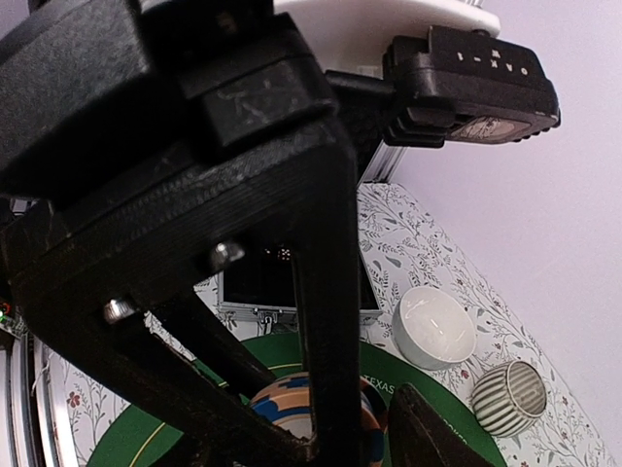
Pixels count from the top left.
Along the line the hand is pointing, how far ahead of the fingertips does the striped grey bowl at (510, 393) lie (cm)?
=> 13.6
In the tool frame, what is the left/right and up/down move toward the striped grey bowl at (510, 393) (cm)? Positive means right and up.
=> (23.2, -21.6)
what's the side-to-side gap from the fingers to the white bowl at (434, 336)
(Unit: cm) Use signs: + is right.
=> 16.5
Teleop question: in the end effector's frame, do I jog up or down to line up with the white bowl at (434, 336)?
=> down
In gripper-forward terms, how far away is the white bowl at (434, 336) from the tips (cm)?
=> 25.0
